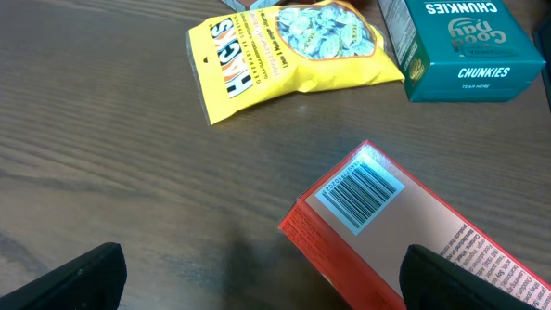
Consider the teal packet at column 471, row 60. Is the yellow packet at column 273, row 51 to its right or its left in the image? Left
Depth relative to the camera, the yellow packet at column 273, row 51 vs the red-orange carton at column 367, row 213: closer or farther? Farther
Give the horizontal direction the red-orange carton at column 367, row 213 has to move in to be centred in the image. Left
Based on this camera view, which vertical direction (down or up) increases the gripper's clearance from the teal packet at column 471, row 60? Down
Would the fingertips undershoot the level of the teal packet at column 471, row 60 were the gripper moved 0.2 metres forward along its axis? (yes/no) No
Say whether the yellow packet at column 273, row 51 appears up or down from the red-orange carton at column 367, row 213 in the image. Up
